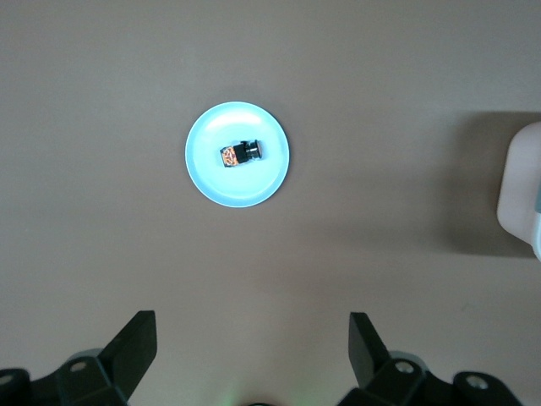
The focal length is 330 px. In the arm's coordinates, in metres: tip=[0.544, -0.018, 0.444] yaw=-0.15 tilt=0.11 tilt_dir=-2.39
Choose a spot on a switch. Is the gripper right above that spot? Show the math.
Switch: at (241, 152)
Going straight down, the gripper lands at: (284, 197)
Gap right in the picture ~ -0.071 m
Gap up in the picture ~ 0.084 m
Picture right, in the arm's axes = (cos(yaw), sin(yaw)) = (cos(-0.15), sin(-0.15)) = (0.989, -0.149)
Picture up, in the arm's axes = (-sin(yaw), cos(yaw)) = (0.149, 0.989)
Move = gap right * picture right + gap up * picture up = -0.071 * (0.989, -0.149) + 0.084 * (0.149, 0.989) = (-0.058, 0.094) m
Target = tip + move = (0.544, -0.018) + (-0.058, 0.094) = (0.486, 0.076) m
Distance to move = sqrt((-0.058)**2 + 0.094**2) = 0.110 m
Lined up (within 0.02 m)? 0.110 >= 0.02, so no
